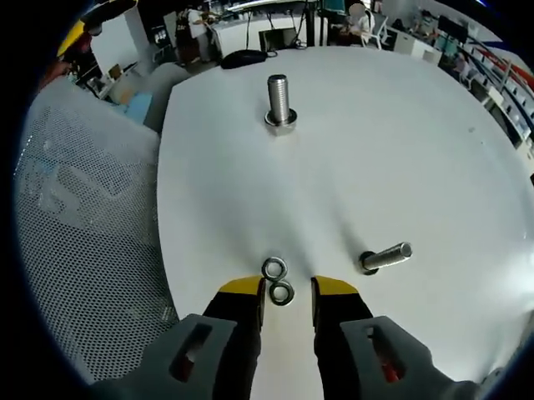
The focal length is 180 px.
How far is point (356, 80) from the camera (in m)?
0.25
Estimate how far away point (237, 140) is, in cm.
19.3
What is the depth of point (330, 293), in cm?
8.2
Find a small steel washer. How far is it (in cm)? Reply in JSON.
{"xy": [273, 260], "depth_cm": 13.1}
